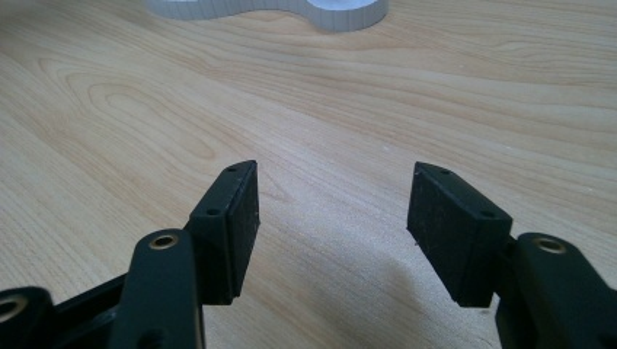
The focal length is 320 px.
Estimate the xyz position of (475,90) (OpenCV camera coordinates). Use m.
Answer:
(0.090, -0.045, 0.169)

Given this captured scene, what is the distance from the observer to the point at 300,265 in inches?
4.85

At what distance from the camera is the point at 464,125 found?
0.15 meters

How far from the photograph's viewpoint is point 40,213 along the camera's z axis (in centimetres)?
15.5

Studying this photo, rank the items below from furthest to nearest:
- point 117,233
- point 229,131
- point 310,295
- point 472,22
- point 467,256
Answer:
point 472,22
point 229,131
point 117,233
point 310,295
point 467,256

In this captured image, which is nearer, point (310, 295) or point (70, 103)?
point (310, 295)

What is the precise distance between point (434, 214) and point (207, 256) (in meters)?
0.06

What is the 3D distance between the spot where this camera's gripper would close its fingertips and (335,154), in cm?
4.5

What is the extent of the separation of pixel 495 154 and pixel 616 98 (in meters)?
0.07

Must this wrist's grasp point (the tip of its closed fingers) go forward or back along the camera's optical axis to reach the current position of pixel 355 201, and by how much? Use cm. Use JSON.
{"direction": "forward", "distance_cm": 2.5}

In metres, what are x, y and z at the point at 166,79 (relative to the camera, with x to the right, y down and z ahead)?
(-0.094, -0.064, 0.211)

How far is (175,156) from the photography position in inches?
6.56

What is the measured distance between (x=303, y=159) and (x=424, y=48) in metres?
0.11

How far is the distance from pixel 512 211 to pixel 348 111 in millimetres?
90

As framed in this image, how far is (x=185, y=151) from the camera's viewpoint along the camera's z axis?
16.8cm

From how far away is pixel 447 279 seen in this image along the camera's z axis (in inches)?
3.14

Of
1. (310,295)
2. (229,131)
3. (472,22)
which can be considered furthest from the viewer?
(472,22)

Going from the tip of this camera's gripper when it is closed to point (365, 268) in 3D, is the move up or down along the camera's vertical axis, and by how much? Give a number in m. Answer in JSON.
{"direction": "down", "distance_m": 0.029}

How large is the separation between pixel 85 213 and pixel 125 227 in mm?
26

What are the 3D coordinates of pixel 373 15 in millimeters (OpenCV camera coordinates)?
(44, -108, 214)

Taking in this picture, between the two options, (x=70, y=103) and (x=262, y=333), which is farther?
(x=70, y=103)

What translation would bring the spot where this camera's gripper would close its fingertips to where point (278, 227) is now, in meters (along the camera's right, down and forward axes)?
(-0.021, 0.016, 0.022)

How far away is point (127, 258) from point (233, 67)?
13.3cm

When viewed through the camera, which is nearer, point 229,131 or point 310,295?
point 310,295

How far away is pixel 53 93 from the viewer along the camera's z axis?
217mm

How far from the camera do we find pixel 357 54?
0.20 metres

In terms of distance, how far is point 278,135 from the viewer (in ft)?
0.55
